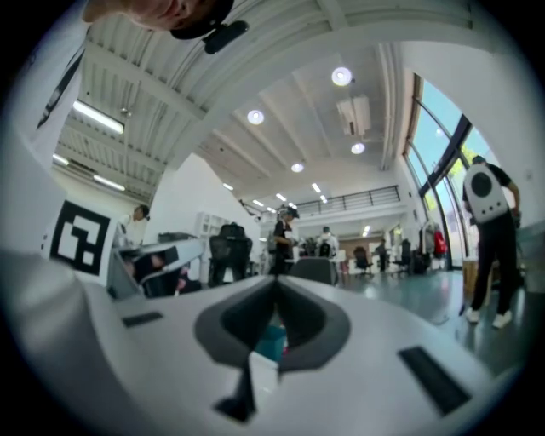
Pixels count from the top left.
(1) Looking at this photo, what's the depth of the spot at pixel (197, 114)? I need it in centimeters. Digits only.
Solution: 125.3
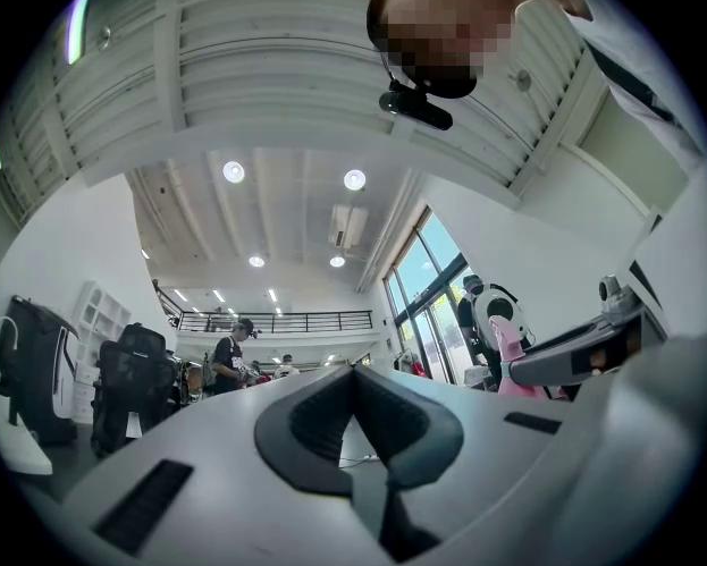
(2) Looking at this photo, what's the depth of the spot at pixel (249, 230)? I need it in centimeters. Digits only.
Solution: 541.1
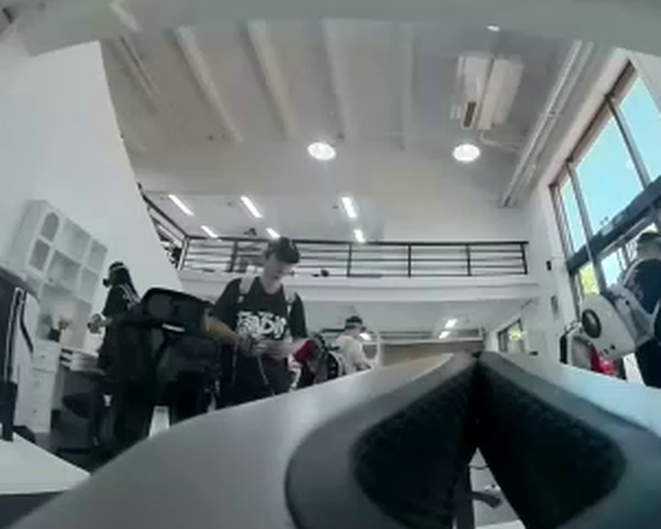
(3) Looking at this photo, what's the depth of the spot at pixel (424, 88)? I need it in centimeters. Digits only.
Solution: 529.8
